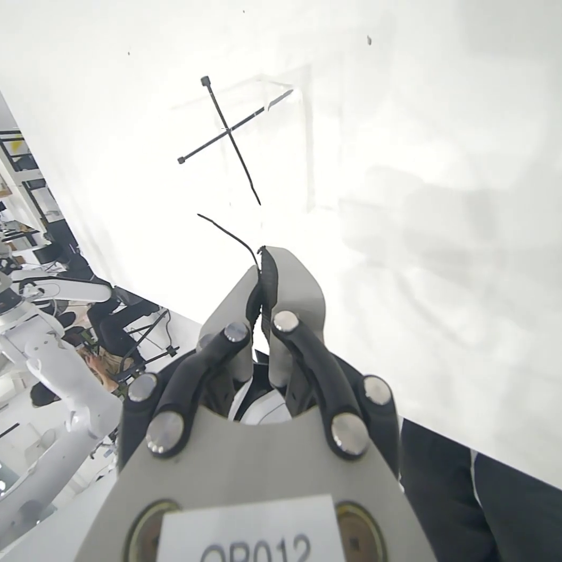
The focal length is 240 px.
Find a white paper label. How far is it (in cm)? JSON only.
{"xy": [298, 529], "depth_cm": 4.4}
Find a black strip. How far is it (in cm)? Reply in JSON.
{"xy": [14, 426], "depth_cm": 404.6}
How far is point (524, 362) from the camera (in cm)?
14.9
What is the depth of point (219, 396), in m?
0.080
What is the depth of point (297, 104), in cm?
16.7
